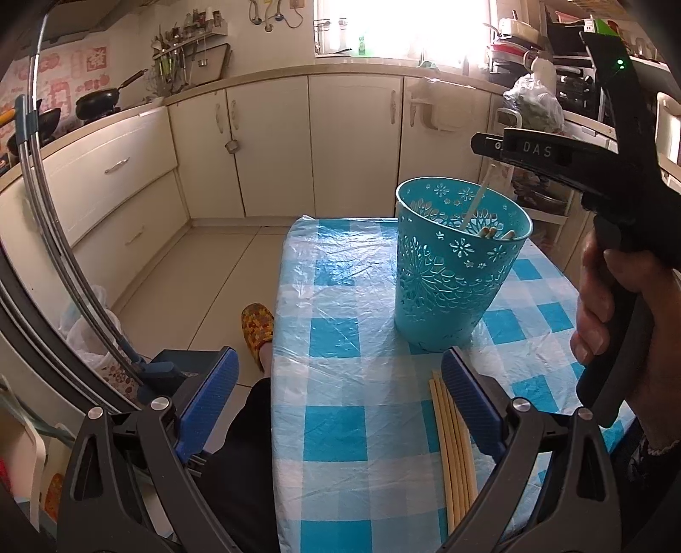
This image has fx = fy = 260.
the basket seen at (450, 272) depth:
19 centimetres.
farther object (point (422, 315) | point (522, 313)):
Point (522, 313).
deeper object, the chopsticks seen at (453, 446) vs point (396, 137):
Point (396, 137).
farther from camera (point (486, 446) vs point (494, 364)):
Point (494, 364).
